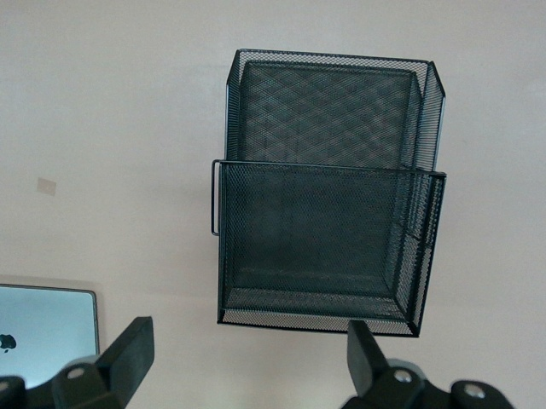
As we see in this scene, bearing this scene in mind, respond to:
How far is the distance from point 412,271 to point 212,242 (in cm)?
30.3

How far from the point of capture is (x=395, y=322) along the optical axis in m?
0.419

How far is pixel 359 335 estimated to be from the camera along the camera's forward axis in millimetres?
131

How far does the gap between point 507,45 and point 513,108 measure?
89 mm

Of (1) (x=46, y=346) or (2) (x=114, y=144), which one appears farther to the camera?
(1) (x=46, y=346)

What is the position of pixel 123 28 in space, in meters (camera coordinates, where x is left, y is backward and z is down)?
(0.220, -0.473, -0.257)

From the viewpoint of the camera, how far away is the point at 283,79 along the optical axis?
0.479 metres

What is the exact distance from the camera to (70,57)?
484 millimetres

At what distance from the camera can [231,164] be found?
371 millimetres

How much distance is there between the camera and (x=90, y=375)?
0.105 meters

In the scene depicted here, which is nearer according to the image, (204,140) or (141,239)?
(204,140)

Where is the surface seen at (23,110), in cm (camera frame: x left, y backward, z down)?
(38.6, -50.2, -14.7)

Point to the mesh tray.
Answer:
(324,239)

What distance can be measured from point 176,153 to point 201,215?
0.104 metres

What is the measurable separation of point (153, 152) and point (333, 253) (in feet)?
1.065

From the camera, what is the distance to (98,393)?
3.82 inches

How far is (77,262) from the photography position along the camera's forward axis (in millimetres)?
554

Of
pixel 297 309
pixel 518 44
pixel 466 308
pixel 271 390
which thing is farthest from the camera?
pixel 271 390
